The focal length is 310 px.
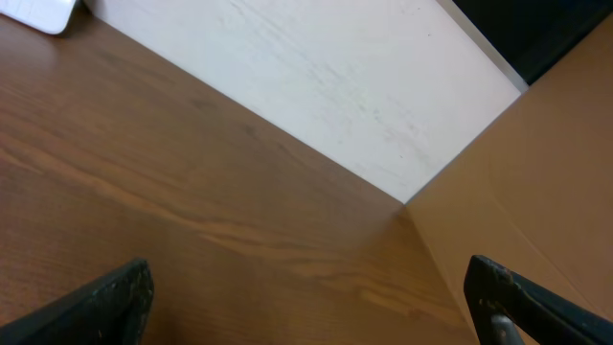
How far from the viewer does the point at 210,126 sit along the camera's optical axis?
0.455m

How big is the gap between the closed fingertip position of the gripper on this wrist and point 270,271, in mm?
245

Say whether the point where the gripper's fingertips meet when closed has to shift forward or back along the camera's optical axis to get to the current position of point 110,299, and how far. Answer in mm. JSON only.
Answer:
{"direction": "back", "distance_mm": 19}

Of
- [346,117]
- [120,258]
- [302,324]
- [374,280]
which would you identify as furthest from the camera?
[346,117]

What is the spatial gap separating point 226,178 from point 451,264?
46.4 cm

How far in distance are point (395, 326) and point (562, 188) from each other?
362mm

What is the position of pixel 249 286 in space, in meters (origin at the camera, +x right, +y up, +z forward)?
(-0.052, -0.110, 0.296)

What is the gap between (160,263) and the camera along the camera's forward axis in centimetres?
25.6

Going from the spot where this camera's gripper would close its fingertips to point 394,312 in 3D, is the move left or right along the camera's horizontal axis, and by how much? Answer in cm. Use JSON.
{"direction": "right", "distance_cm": 12.0}

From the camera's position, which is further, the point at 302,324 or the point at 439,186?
the point at 439,186

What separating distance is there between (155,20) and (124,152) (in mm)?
277

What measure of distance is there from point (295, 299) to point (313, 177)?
0.260m

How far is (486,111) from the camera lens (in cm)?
64.9

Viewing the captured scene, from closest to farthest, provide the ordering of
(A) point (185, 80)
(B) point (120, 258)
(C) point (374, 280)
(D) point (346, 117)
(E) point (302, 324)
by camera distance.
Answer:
(B) point (120, 258) → (E) point (302, 324) → (C) point (374, 280) → (A) point (185, 80) → (D) point (346, 117)

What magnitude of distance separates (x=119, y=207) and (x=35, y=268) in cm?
7.7

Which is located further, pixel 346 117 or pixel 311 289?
pixel 346 117

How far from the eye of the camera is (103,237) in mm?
242

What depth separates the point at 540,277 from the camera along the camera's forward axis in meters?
0.464

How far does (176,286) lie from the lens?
25.1 centimetres

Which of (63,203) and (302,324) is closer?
(63,203)

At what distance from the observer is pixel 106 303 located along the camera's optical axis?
2.95 inches

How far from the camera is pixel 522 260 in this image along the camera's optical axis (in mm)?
496

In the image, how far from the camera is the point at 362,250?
0.476 meters

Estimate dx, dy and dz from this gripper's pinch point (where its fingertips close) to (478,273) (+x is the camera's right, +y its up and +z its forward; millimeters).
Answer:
(49, 6, -8)

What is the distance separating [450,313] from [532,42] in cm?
51.4

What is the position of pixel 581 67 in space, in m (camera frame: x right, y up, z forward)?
(0.509, 0.189, 0.563)

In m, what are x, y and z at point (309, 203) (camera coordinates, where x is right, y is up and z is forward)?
(0.009, -0.049, 0.476)
